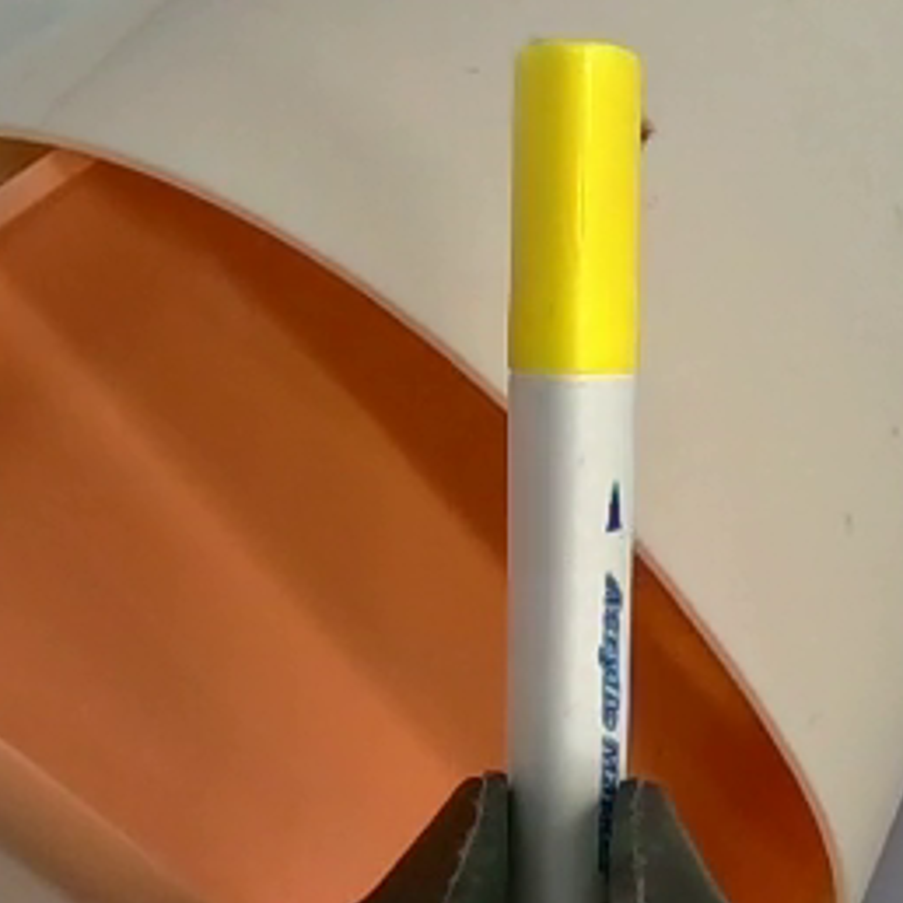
Q1. Checking: how far is the yellow cap near (575, 215) from the cream round organiser near (796, 183)? Don't use digits.
A1. Eleven centimetres

Q2. Please tell me how long the yellow cap is. Don't use digits.
A2. Three centimetres

Q3. Tell me the distance from the camera to the cream round organiser. Don't use digits.
A3. Twenty-two centimetres

